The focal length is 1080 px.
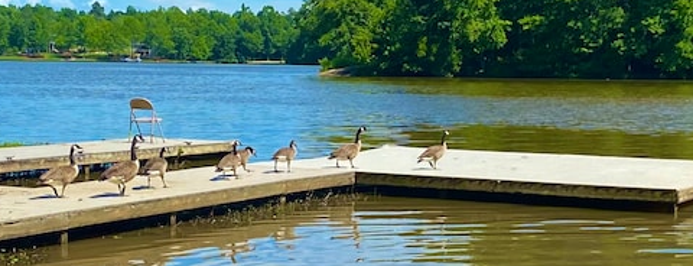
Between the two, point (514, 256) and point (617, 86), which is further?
point (617, 86)

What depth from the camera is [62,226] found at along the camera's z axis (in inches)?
525

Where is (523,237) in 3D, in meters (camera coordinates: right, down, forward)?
(2.40, 1.42, 14.65)

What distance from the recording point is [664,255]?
13.4 metres

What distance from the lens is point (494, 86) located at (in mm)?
70634

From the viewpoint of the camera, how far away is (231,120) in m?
39.8

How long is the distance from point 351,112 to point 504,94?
15.8 meters

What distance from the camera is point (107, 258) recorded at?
522 inches

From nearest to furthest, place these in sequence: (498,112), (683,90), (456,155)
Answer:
1. (456,155)
2. (498,112)
3. (683,90)

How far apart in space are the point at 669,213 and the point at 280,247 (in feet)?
20.4

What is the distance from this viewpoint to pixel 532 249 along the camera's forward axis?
45.4 feet

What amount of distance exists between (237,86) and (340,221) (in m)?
62.4

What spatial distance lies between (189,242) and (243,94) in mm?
47998

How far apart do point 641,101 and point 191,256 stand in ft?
130

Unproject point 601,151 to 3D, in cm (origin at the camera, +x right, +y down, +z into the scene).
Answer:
(644, 46, 2724)

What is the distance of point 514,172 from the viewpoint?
18807 mm

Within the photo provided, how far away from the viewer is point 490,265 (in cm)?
1286

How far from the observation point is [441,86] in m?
71.5

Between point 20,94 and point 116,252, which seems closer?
point 116,252

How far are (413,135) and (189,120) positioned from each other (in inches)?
432

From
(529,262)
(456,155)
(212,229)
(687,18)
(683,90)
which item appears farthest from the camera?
(687,18)

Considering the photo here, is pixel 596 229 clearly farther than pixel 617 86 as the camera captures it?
No

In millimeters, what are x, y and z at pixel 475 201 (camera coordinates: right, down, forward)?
(2149, 1140, 17940)
